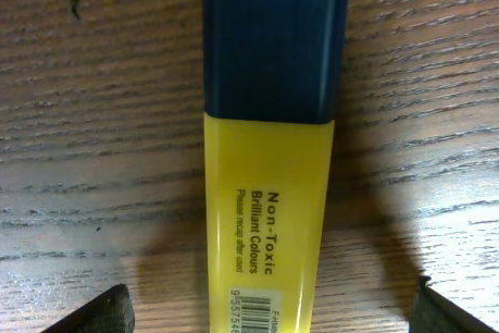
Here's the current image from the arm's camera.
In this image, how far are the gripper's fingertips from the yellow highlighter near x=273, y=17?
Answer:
~0.071 metres
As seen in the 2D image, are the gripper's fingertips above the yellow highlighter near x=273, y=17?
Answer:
no
